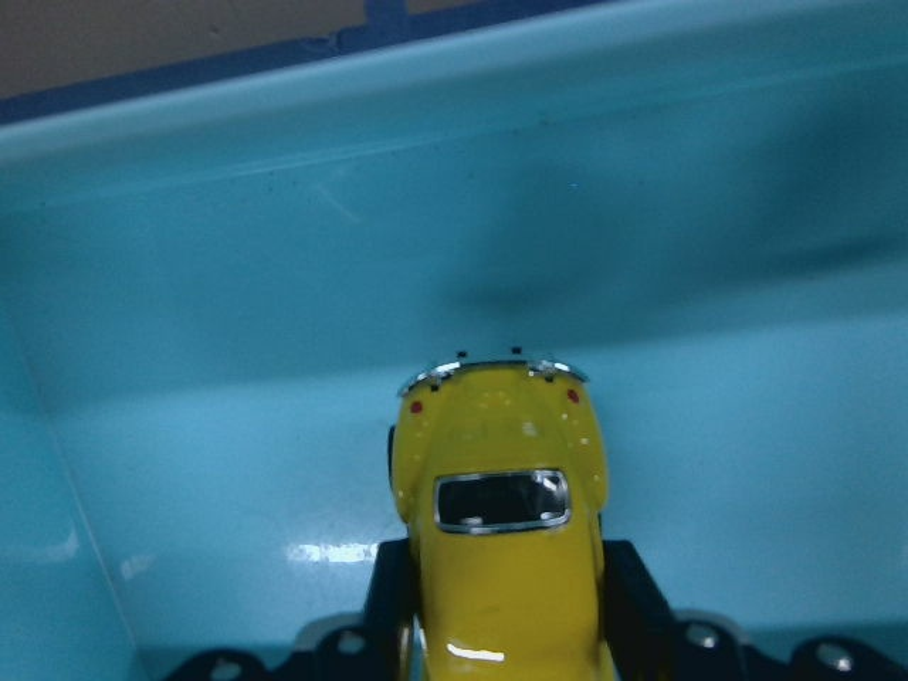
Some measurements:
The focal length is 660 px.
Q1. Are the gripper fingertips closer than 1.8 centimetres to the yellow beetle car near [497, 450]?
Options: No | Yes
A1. No

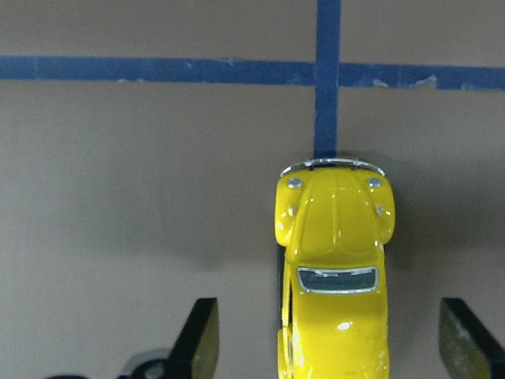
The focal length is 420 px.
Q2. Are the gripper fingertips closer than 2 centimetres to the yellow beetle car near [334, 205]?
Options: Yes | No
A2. No

